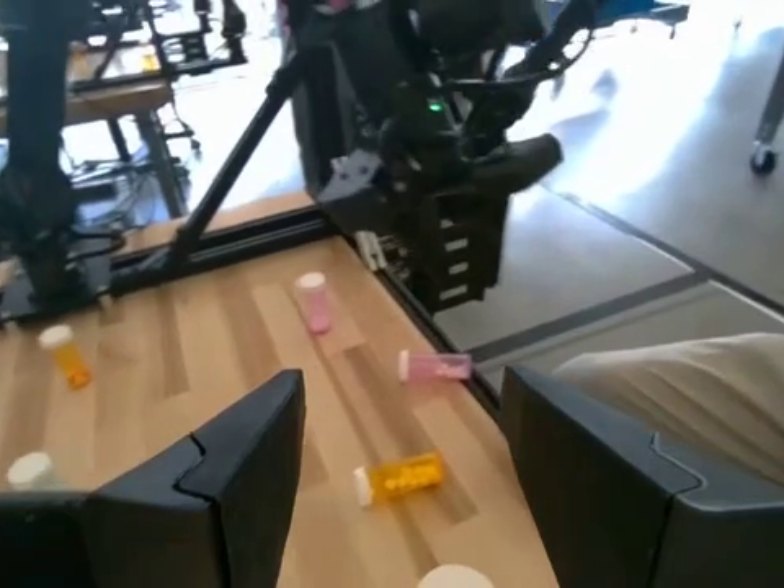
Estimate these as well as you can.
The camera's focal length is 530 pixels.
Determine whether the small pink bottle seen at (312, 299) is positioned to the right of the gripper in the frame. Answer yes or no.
no
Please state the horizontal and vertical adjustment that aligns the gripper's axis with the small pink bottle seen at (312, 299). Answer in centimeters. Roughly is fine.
left: 5 cm and down: 13 cm
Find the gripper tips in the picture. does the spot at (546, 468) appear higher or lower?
lower
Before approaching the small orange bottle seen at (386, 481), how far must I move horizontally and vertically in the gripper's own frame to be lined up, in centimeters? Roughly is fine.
right: 1 cm and down: 20 cm
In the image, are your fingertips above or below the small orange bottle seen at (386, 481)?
above
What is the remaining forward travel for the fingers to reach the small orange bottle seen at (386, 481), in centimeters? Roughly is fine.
around 22 cm
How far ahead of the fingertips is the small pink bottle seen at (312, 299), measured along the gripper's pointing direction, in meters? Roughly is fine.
around 0.41 m
